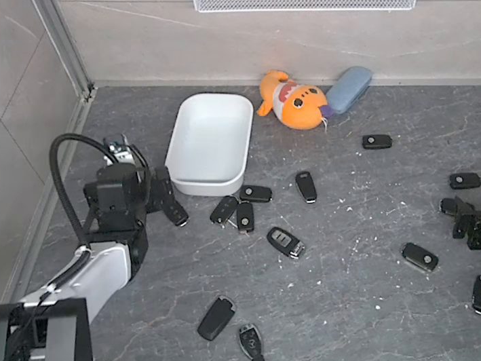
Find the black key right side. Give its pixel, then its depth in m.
(463, 180), 1.045 m
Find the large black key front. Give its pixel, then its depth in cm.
(218, 316), 86.7 cm
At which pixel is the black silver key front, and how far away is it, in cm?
(250, 340), 83.5 cm
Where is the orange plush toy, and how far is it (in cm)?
(295, 105), 107.4 cm
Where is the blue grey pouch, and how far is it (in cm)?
(351, 85), 119.5 cm
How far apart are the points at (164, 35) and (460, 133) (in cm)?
72.4
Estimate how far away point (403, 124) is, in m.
1.154
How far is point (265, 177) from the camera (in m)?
1.055
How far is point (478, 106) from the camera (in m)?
1.191
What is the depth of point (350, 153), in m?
1.105
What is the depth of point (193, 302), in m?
0.889
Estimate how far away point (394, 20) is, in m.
1.132
